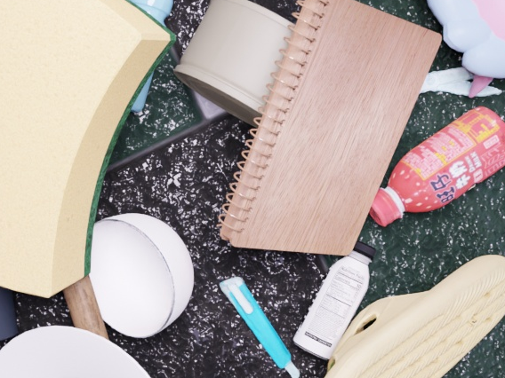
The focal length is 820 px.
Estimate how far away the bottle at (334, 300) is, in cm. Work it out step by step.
Opposite edges: (367, 244), (309, 353)
Real size ≈ 11.8 cm
Size in pixels = sqrt((367 - 309)^2 + (353 - 244)^2) = 123 px
Depth = focal length * real size / size in pixels = 820 * 11.8 / 123 = 78.7 cm
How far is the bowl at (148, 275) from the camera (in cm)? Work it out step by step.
Opposite edges: (141, 213), (141, 337)
Real size ≈ 11.4 cm
Size in pixels = 337 - 213 = 124 px
Depth = focal length * real size / size in pixels = 820 * 11.4 / 124 = 75.4 cm
